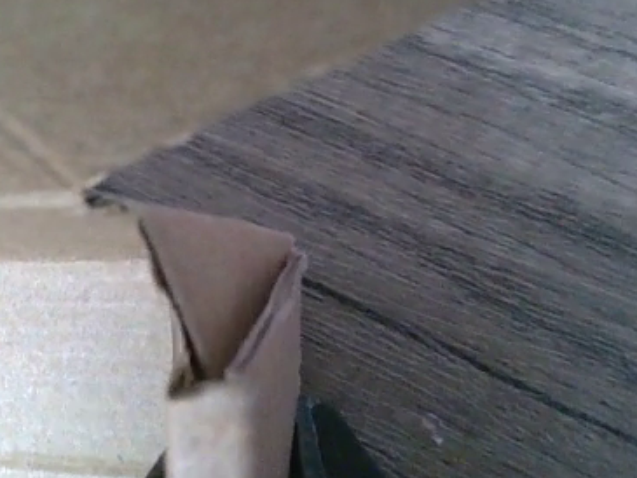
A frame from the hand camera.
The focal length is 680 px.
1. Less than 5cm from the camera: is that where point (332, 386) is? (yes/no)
no
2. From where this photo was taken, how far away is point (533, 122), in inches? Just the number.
3.7
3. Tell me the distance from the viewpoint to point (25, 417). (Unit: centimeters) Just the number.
10.6
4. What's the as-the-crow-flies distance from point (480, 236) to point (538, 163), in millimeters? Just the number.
12
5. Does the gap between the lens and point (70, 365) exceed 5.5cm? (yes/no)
yes
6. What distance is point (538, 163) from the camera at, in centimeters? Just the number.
9.5
